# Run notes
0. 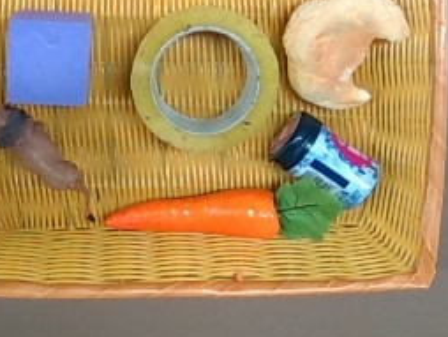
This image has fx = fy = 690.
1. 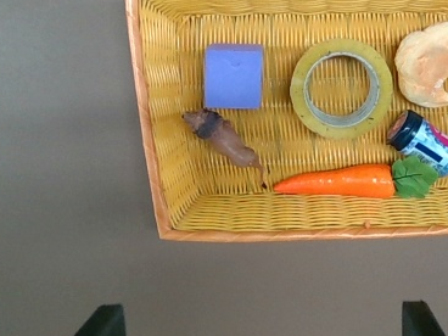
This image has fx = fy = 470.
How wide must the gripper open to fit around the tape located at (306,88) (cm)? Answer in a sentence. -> The estimated width of the tape located at (306,88) is 11.0 centimetres.
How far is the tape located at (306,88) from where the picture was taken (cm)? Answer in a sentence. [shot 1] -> The camera is separated from the tape located at (306,88) by 52.2 centimetres.
